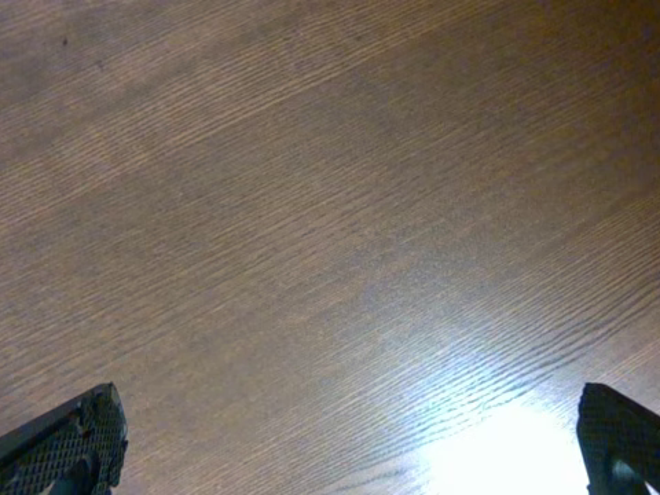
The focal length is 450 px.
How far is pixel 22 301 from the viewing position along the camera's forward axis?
28.1cm

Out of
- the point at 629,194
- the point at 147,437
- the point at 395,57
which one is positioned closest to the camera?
the point at 147,437

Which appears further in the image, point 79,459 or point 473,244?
point 473,244

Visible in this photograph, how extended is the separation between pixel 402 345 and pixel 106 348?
0.198 metres

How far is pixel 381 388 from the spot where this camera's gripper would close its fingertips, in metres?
0.234

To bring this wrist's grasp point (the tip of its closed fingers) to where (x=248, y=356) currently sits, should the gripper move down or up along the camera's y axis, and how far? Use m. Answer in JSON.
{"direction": "down", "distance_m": 0.039}

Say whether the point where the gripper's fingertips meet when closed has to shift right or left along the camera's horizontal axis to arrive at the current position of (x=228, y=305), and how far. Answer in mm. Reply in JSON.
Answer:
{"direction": "left", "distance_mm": 69}

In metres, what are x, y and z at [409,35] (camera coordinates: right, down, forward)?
(0.058, -0.155, 0.322)

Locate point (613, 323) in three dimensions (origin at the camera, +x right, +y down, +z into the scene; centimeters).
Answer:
(22.6, 6.1, 34.8)

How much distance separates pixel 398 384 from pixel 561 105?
248 millimetres

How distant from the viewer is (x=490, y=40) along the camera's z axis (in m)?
0.332

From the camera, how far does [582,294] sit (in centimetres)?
34.3

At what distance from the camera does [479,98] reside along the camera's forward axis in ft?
1.085

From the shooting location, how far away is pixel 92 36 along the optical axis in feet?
0.945

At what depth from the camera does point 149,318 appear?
0.960 feet

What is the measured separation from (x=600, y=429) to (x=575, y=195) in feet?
0.993

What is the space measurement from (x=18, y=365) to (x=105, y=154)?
0.142 metres

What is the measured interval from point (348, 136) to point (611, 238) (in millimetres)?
225

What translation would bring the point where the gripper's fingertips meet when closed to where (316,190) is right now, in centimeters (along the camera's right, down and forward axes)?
(-1.1, -7.4, 21.6)

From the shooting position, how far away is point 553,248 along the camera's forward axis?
34.0 cm

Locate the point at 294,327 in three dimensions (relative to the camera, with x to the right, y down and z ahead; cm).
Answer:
(-2.4, 5.5, 30.8)

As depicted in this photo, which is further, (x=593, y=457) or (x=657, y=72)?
(x=657, y=72)

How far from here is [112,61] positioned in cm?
29.0

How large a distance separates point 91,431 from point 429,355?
270mm

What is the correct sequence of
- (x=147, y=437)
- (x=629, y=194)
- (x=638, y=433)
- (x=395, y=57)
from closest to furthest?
(x=638, y=433) → (x=147, y=437) → (x=395, y=57) → (x=629, y=194)

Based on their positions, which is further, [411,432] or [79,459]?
[411,432]

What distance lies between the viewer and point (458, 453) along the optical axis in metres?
0.326
